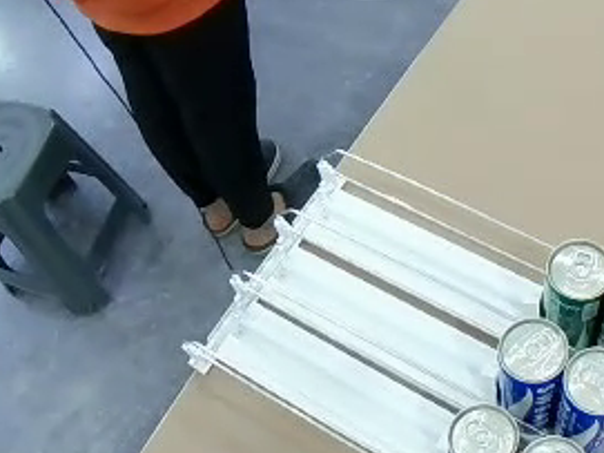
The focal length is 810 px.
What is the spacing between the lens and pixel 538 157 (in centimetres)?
80.0

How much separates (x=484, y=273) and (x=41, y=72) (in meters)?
2.00

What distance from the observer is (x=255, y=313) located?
30.35 inches

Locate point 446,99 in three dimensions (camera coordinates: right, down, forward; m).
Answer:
(0.156, -0.141, 0.862)

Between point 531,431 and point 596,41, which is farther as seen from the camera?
point 596,41

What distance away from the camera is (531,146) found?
808 millimetres

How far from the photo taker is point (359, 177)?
0.83 m

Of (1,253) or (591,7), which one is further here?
(1,253)

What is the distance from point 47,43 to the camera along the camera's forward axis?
8.087 feet

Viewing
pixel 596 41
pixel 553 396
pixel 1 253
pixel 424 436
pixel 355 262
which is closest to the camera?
pixel 553 396

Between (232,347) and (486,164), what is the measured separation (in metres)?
0.32

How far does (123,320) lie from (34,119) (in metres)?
0.52

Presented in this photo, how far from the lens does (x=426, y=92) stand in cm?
87.3

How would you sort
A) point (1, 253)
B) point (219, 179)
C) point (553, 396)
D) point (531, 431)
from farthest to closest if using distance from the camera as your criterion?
point (1, 253) → point (219, 179) → point (531, 431) → point (553, 396)

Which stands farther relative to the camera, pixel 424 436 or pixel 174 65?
pixel 174 65

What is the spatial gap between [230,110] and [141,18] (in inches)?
11.03

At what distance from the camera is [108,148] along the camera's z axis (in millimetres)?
2171

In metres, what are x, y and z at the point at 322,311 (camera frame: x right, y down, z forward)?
(0.018, 0.080, 0.757)

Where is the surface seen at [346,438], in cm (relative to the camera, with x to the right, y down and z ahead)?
(3.7, 18.7, 69.1)

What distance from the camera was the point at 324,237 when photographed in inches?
31.46

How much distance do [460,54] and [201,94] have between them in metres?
0.60

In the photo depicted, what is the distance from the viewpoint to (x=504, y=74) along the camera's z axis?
864mm

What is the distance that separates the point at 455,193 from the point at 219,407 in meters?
0.32
